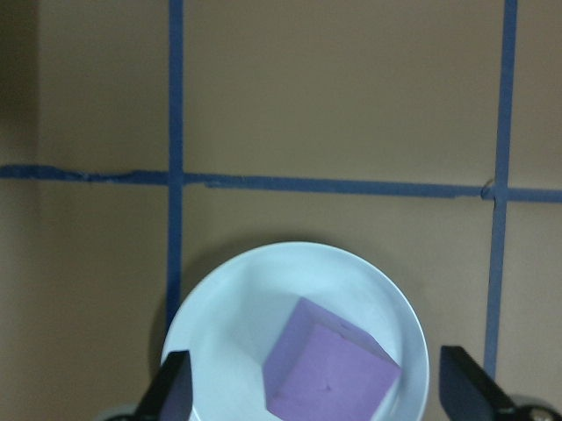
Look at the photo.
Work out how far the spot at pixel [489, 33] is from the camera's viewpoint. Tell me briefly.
Close to 294 millimetres.
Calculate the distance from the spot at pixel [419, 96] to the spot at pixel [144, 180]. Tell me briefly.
Estimated: 205 millimetres.
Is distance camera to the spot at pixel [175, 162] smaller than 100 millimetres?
No
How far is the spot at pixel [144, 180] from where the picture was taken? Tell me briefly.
Its depth is about 286 millimetres.
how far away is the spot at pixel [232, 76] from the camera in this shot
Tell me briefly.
Approximately 285 millimetres.
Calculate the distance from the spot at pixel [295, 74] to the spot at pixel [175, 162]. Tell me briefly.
Straight line: 106 millimetres.
